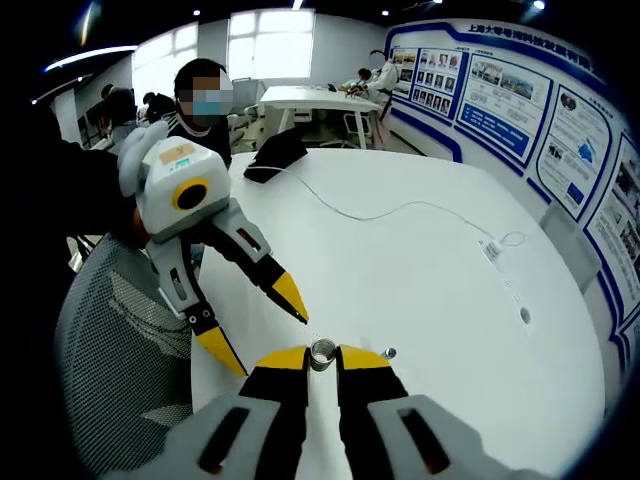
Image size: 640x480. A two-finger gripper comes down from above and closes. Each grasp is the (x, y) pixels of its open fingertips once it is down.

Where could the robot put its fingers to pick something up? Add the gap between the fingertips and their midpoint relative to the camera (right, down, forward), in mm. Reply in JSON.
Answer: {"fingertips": [[482, 250], [502, 254]], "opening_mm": 77, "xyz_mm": [384, 12, 369]}

